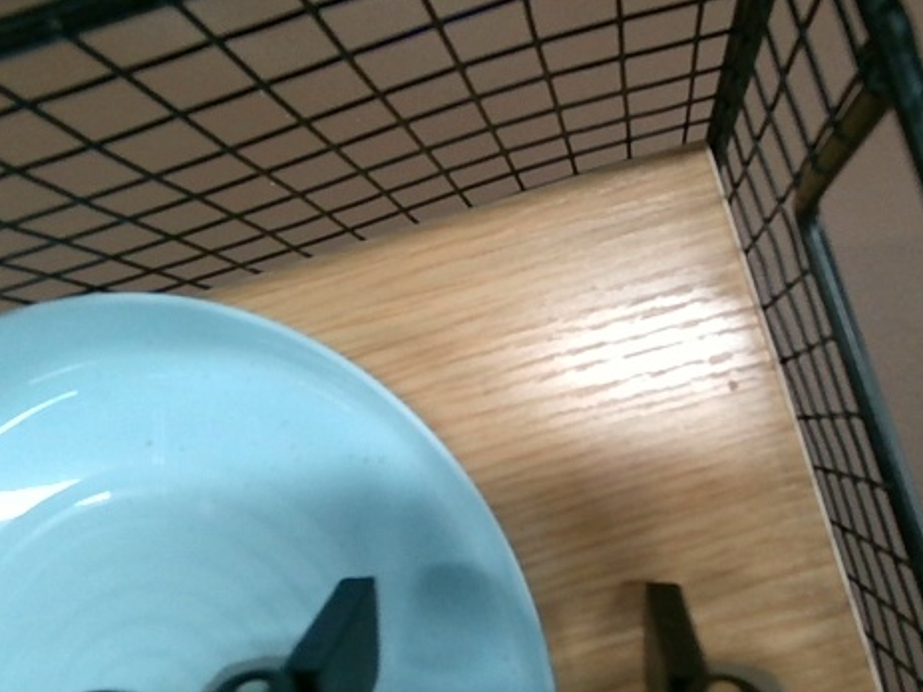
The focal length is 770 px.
What's the approach-axis offset to the plate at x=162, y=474 from the fingertips in cm? No need to be exact. Say it as you would aloud.
Two centimetres.
Up or down from the gripper's aim in the wrist cam: how far to the plate in cm? No need to be exact. Say it as you would aloud.
Three centimetres up.
How far do I shift left or right to line up with the plate in cm? No need to be exact. Say it as you would aloud.
Eight centimetres left.
